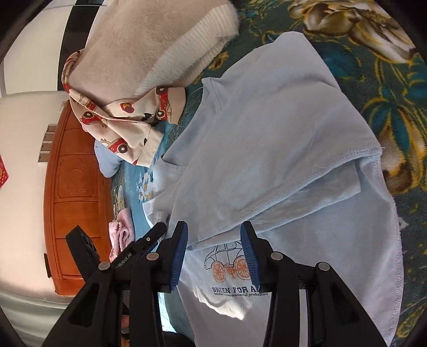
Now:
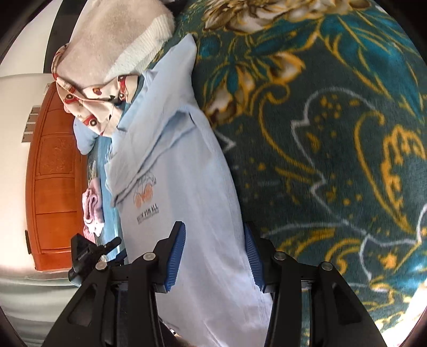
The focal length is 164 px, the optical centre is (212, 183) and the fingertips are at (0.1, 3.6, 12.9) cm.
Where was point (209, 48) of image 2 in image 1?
[339, 63]
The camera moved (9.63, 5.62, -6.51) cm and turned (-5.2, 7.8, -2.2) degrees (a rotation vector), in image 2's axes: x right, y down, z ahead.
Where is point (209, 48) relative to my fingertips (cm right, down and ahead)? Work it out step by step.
In image 1: (339, 63)
Lens distortion: too large to triangulate
Depth ~ 14.0 cm
Right of the camera ~ -0.4 cm
Down from the camera ~ -15.3 cm
Offset = (right, down, depth) - fingertips = (-0.4, -15.3, 14.0) - (0.1, 3.6, 12.9) = (-0.5, -18.9, 1.1) cm
Between the fingers? no
